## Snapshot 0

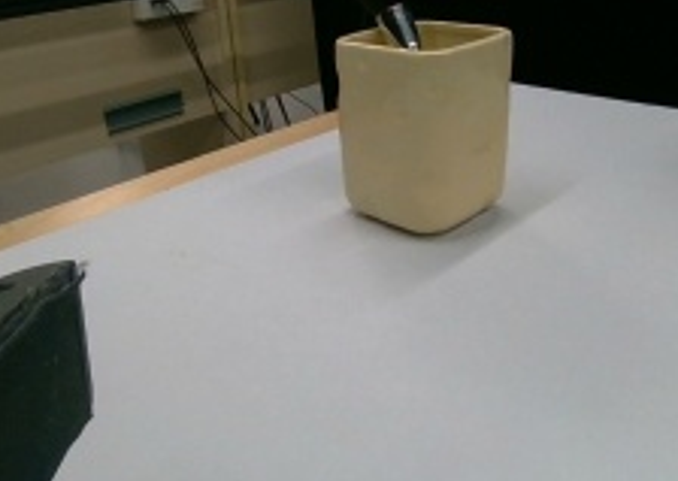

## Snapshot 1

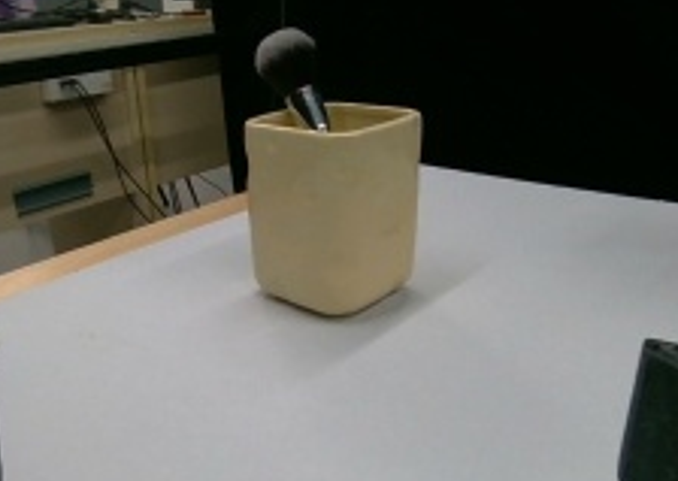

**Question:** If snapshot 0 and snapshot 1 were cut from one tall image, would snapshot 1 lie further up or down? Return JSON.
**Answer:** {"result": "up"}

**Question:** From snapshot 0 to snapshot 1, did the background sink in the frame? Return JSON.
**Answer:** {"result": "yes"}

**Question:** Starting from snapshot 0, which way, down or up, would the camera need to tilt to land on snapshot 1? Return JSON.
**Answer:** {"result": "up"}

